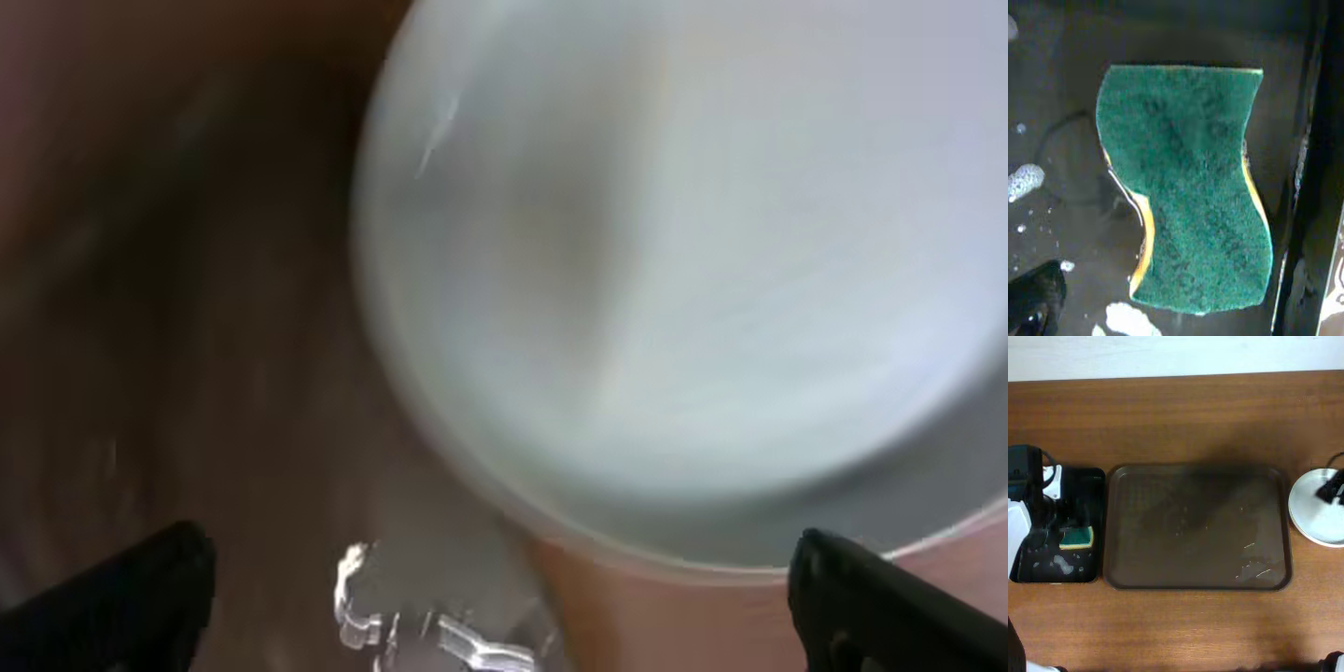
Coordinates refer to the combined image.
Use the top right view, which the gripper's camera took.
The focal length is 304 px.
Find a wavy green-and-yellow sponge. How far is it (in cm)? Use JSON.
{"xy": [1187, 187], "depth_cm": 13.4}
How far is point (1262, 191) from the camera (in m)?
0.169
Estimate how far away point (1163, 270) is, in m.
0.141
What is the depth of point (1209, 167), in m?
0.133
